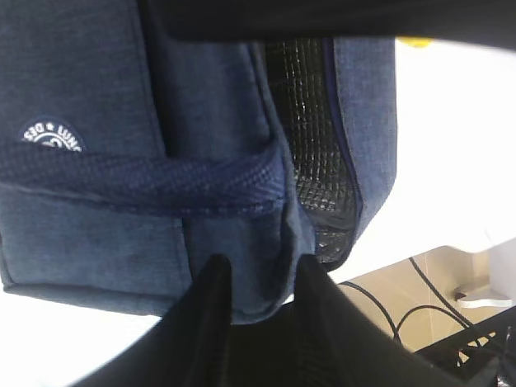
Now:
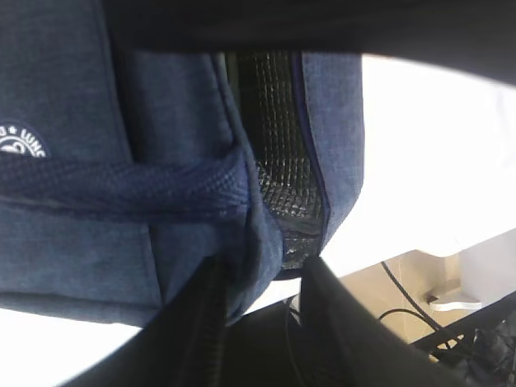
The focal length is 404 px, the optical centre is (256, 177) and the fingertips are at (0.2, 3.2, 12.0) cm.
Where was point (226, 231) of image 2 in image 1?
[262, 226]
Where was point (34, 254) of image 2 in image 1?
[70, 247]
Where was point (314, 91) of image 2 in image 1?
[346, 83]
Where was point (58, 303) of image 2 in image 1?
[94, 295]
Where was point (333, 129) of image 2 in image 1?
[365, 121]
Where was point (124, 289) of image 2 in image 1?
[158, 281]
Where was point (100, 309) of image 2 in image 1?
[135, 301]
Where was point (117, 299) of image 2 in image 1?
[150, 291]
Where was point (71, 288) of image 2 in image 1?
[106, 280]
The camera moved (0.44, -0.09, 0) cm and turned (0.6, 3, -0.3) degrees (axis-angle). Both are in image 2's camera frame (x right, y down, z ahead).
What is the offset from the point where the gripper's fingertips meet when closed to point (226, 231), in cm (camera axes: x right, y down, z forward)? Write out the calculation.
In image 1: (262, 226)
Lens distortion: small
Without the rotation = (262, 226) rotated by (-0.6, -3, 0.3) degrees = (241, 230)
Disparity in x = 241 - 226 = 15 px
Pixels from centre = 241 - 256 = -15 px
Depth = (focal length * move right - pixels from centre * move ahead) / disparity = (404 * 0.44 - (-15) * 0) / 15 = (177.76 - 0) / 15 = 177.76 / 15 = 11.9 cm
Right of the camera = (x - centre x) * depth / focal length = (226 - 256) * 11.9 / 404 = -0.9 cm
Down from the camera = (y - centre y) * depth / focal length = (231 - 177) * 11.9 / 404 = 1.6 cm
From the fingertips = (right, down, depth) - fingertips = (-0.9, 1.6, 11.9) - (0.2, 3.2, 12.0) = (-1.1, -1.6, -0.1) cm
Between the fingers? maybe
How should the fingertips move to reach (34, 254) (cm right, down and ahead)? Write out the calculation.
In image 1: (70, 247)
Lens distortion: small
Without the rotation = (70, 247) rotated by (-0.6, -3, 0.3) degrees = (43, 252)
Disparity in x = 43 - 34 = 9 px, too small to triangulate
Depth ≈ 18.1 cm
Right of the camera ≈ -9.8 cm
Down from the camera ≈ 3.4 cm
From the fingertips = (right, down, depth) - fingertips = (-9.8, 3.4, 18.1) - (0.2, 3.2, 12.0) = (-10.0, 0.2, 6.1) cm
Between the fingers? no
